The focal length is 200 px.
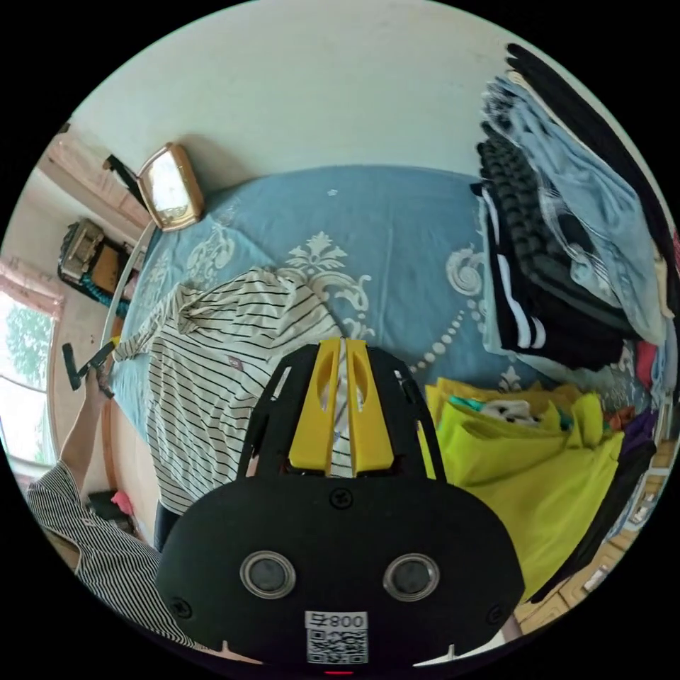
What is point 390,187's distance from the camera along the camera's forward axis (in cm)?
40.2

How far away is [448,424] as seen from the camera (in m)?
0.17

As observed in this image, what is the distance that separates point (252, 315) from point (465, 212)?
0.55m

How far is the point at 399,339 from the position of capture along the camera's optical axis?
0.34 meters

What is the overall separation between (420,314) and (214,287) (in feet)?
1.70

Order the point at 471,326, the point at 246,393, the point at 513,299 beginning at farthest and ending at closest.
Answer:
the point at 246,393 → the point at 471,326 → the point at 513,299

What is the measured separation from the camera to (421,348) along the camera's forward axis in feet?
1.06

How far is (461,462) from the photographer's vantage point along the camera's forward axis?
5.65 inches

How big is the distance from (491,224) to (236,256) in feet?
2.06

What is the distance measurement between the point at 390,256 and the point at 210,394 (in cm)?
50.8

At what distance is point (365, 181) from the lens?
1.388 feet

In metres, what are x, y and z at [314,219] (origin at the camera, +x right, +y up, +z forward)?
(-0.068, 0.314, 0.435)

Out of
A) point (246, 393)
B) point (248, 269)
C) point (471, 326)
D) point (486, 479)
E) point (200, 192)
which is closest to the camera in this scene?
point (486, 479)

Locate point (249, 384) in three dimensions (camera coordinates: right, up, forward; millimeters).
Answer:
(-193, -80, 385)

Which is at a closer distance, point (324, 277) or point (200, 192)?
point (324, 277)

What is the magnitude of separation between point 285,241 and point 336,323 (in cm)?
26.4

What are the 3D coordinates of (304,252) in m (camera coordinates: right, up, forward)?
(-0.085, 0.212, 0.420)

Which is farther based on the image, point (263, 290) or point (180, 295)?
point (180, 295)

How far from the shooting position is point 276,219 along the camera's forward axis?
470mm

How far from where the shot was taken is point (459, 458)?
0.478ft

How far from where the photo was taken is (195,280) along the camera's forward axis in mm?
514

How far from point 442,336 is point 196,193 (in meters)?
0.98

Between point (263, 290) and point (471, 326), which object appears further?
point (263, 290)
